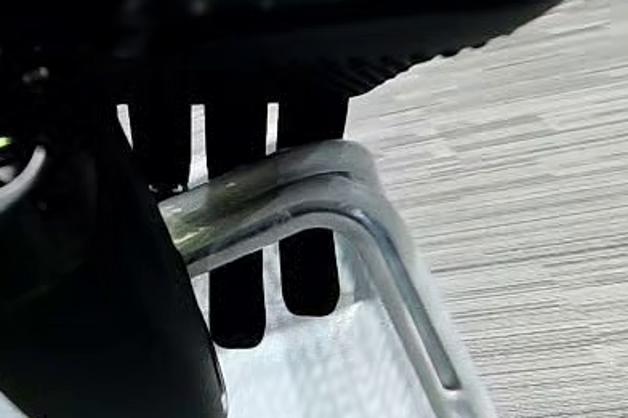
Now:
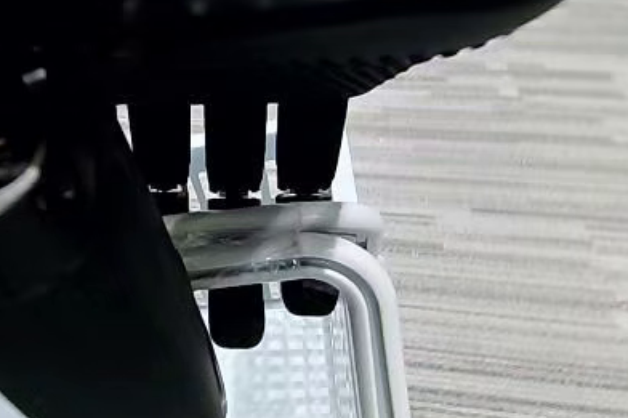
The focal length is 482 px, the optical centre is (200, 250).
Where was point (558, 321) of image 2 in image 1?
[544, 370]
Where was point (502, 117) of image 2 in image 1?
[449, 197]
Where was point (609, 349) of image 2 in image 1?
[601, 386]
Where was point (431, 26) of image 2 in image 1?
on the gripper
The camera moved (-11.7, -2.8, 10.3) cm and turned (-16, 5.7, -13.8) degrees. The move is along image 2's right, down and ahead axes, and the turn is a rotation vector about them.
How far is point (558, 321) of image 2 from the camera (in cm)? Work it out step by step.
In image 1: (544, 370)
Lens distortion: small
Corrected for the turn = (544, 370) rotated by (16, -5.7, 13.8) degrees = (444, 296)
Shift in x = 444 - 558 = -114 px
Pixels from centre = 444 - 200 = 244 px
Depth = (focal length · move right - pixels from centre · move ahead) / shift = (482 · (-11.7) - 244 · 10.3) / (-114) = (-5639.4 - 2513.2) / (-114) = -8152.6 / (-114) = 71.5 cm
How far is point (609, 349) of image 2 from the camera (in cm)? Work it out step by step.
In image 1: (601, 386)
Lens distortion: small
Corrected for the turn = (601, 386) rotated by (16, -5.7, 13.8) degrees = (484, 319)
Shift in x = 484 - 609 = -125 px
Pixels from centre = 484 - 200 = 284 px
Depth = (focal length · move right - pixels from centre · move ahead) / shift = (482 · (-11.7) - 284 · 10.3) / (-125) = (-5639.4 - 2925.2) / (-125) = -8564.6 / (-125) = 68.5 cm
